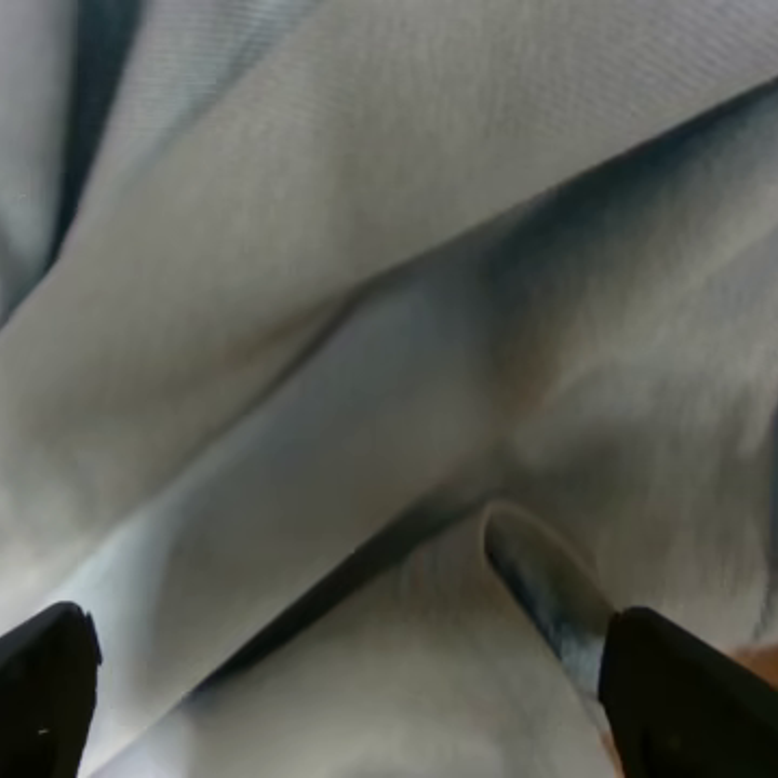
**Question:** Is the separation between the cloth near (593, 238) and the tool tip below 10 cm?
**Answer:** yep

